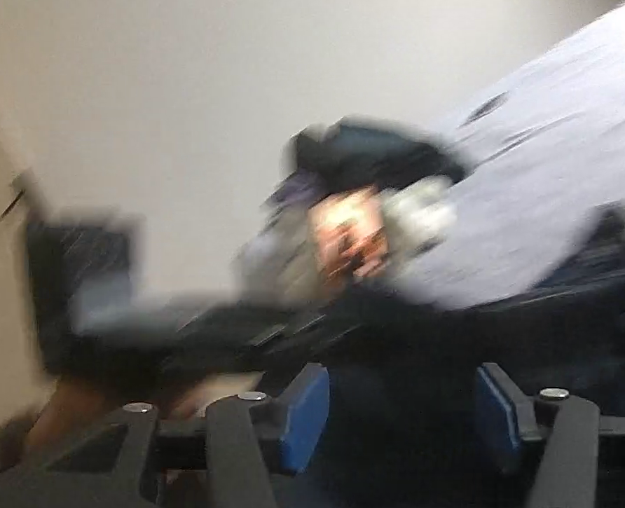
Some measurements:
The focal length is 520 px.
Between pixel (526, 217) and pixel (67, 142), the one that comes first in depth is pixel (526, 217).
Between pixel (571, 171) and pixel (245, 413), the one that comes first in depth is pixel (245, 413).
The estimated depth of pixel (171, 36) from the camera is 159cm.
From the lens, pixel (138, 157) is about 166cm away.
